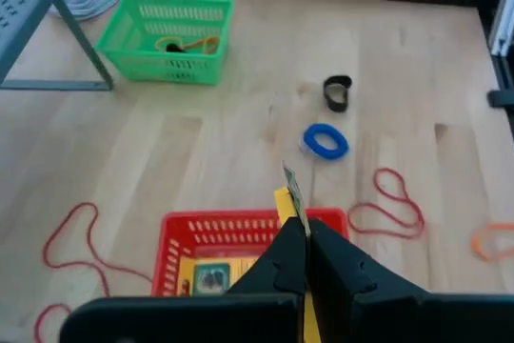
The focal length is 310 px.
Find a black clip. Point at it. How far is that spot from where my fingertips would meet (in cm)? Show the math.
Where the fingertips would meet: pixel (304, 228), depth: about 11.0 cm
Black clip: pixel (336, 92), depth: about 39.8 cm
Forward = object depth - fingertip depth = 39.8 - 11.0 = 28.8 cm
Right of the fingertips: about 6.8 cm
Down from the fingertips: about -12.5 cm
Total distance = sqrt(forward^2 + right^2 + down^2) = sqrt(28.8^2 + 6.8^2 + (-12.5)^2) = 32.1 cm
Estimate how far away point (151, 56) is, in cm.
36.3
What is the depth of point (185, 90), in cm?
40.5
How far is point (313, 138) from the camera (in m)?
0.352
